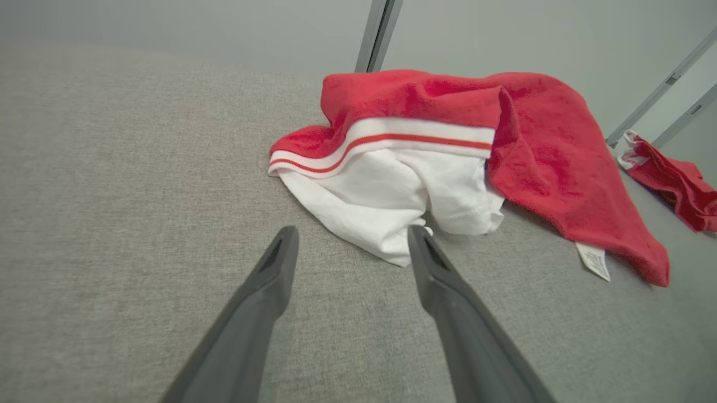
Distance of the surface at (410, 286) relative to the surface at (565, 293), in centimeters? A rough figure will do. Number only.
12
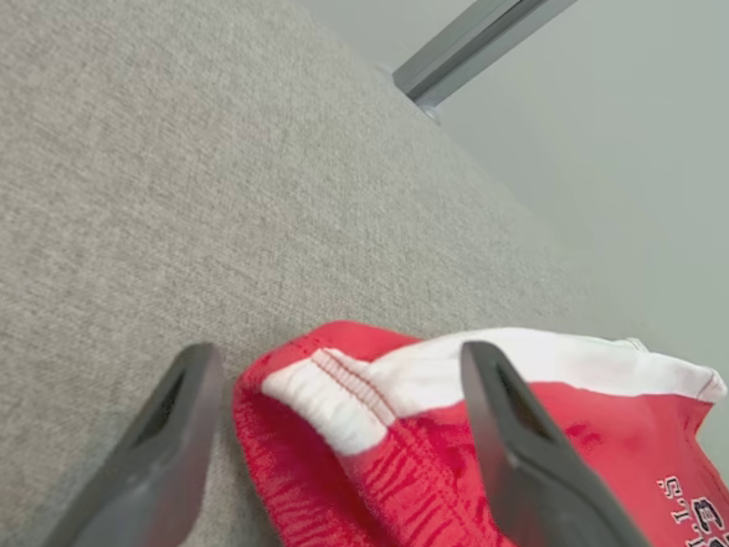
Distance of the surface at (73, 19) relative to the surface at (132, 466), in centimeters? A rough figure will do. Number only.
14
